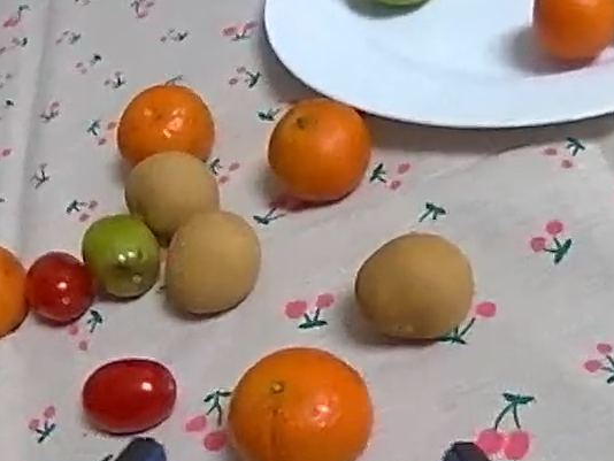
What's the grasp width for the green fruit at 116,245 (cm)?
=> 2.2cm
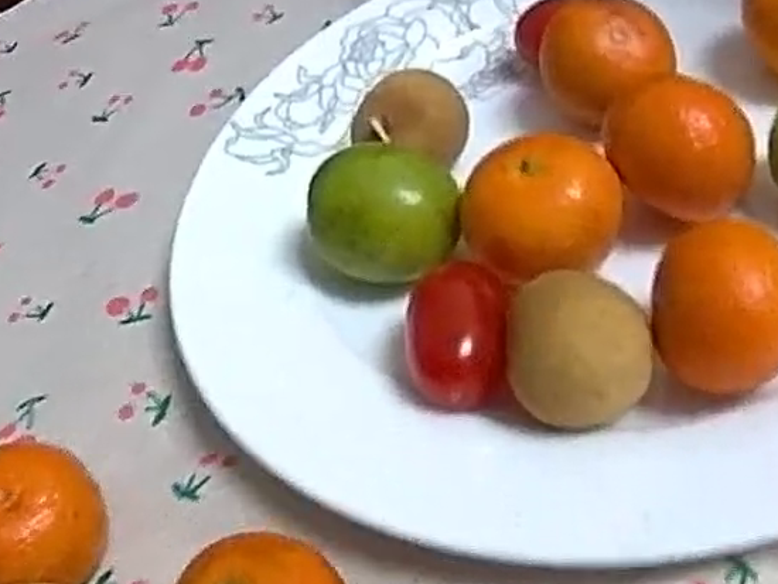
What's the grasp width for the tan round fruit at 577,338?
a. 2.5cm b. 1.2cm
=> a.
